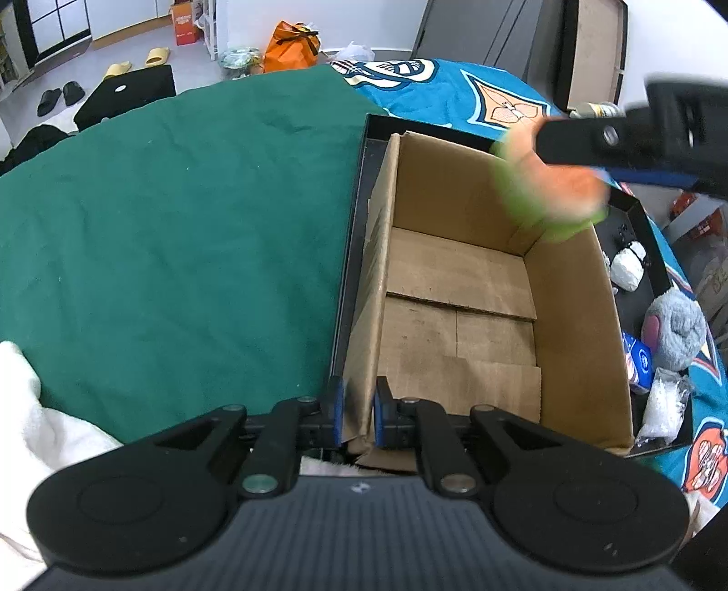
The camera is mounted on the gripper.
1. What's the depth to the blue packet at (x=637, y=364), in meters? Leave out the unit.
0.243
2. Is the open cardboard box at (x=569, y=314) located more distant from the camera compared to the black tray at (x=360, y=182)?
No
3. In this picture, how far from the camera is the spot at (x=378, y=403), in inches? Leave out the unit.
4.4
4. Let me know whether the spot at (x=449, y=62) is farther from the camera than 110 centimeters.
No
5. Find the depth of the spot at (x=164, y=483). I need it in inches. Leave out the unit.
2.1
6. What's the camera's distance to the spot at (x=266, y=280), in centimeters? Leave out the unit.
25.3
